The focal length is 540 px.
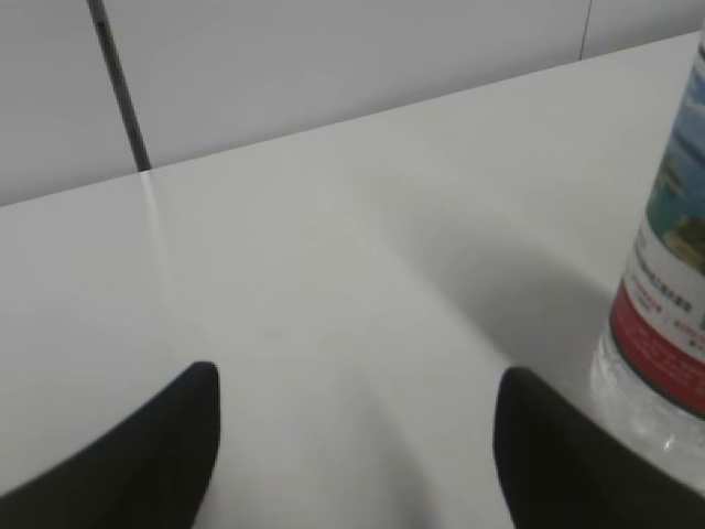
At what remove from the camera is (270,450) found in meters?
0.18

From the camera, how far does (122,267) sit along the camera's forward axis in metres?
0.27

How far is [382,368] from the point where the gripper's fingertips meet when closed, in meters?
0.09

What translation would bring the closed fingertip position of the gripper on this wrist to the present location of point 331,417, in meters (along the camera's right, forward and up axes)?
(-0.010, 0.068, -0.028)

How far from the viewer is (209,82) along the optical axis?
354mm

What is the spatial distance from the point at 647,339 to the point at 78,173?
0.33m

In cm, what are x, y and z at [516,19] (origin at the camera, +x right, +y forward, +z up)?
(13.4, 44.8, 18.6)

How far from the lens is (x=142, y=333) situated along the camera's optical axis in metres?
0.23

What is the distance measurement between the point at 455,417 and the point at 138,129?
0.27m

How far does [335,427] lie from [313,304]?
6.4cm

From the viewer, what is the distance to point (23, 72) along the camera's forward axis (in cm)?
30.7

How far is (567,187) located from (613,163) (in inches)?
1.76

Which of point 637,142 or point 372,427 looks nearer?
point 372,427

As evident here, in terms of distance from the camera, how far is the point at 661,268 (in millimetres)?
141

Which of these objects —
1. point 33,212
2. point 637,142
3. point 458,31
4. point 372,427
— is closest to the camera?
point 372,427

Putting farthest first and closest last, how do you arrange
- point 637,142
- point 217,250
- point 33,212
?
point 637,142 > point 33,212 > point 217,250

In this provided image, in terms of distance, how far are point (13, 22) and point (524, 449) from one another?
0.33 metres

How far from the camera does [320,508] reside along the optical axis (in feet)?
0.53

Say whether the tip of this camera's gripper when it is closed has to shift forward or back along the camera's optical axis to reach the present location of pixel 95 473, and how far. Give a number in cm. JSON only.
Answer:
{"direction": "back", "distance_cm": 4.4}

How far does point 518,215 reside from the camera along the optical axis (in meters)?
0.29

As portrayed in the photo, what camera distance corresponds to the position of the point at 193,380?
105 millimetres

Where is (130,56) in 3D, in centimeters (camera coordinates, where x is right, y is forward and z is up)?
(-13.2, 32.5, 11.2)

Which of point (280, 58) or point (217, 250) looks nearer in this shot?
point (217, 250)

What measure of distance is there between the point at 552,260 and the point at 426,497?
13.5 centimetres

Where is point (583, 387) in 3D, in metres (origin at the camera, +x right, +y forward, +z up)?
(0.082, 0.194, -0.050)

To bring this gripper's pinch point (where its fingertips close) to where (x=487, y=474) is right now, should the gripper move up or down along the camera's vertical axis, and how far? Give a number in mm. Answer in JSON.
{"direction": "down", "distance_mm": 39}

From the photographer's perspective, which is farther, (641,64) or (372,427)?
(641,64)
